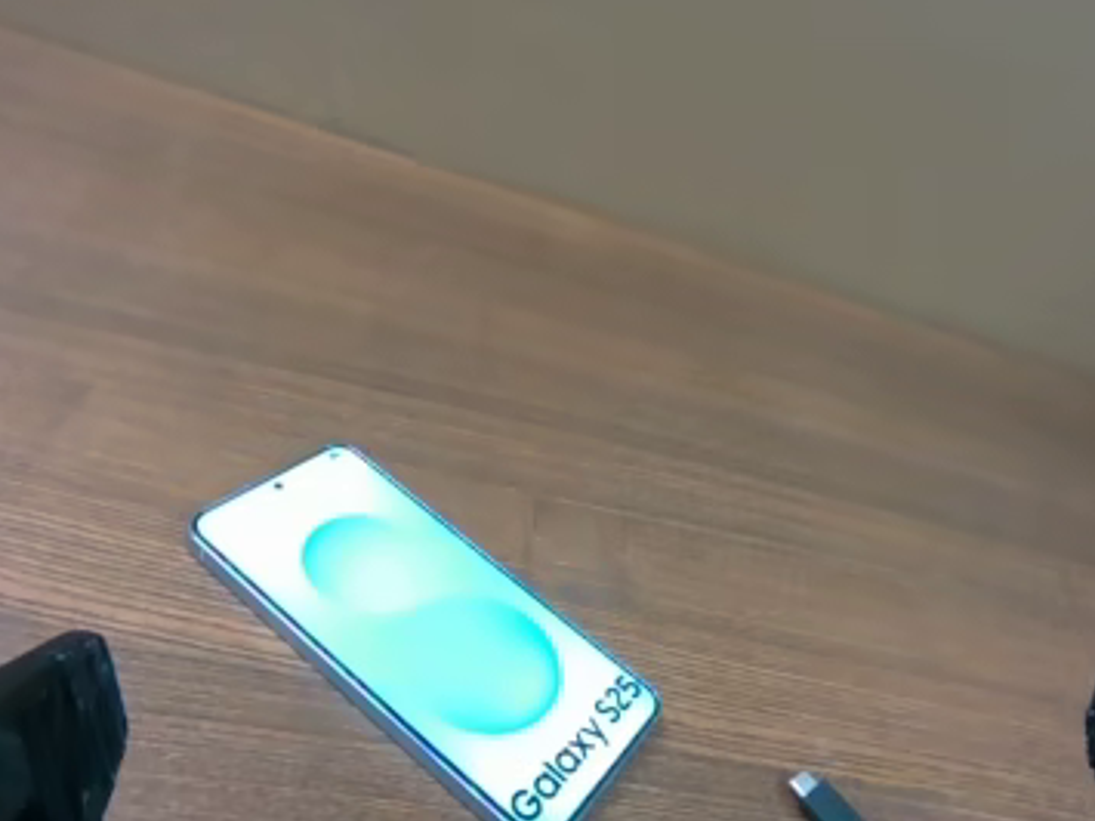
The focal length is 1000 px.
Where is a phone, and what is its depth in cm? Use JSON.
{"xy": [485, 683], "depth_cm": 30.2}
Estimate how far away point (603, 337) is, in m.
0.509
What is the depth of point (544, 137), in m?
0.610
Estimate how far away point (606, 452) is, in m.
0.431
